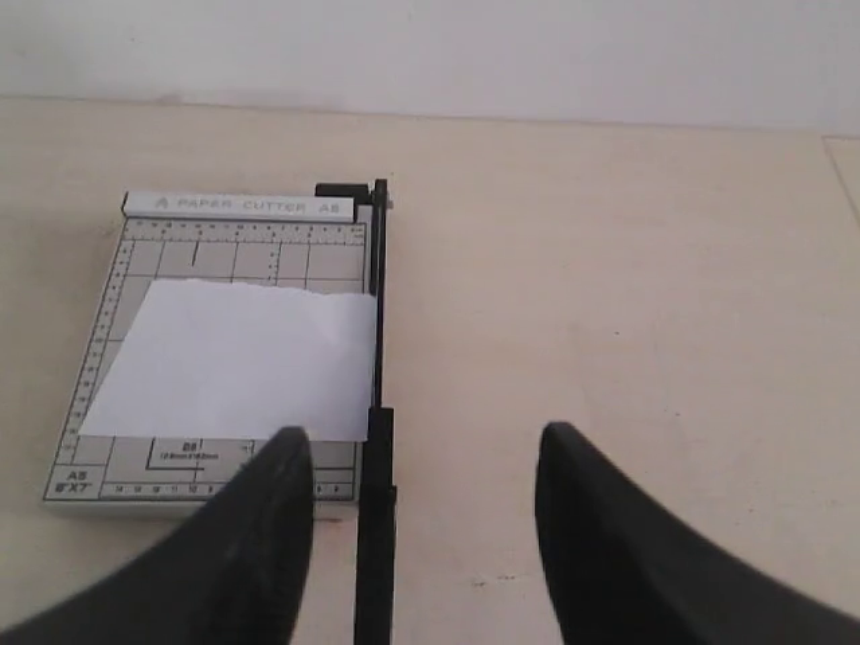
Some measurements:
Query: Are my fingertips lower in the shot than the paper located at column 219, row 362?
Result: Yes
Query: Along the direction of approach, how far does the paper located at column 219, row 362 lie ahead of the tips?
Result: Around 280 mm
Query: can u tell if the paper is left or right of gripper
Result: Left
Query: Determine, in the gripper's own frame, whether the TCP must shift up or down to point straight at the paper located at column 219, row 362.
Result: Down
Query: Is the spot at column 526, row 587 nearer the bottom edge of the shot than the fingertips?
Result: Yes
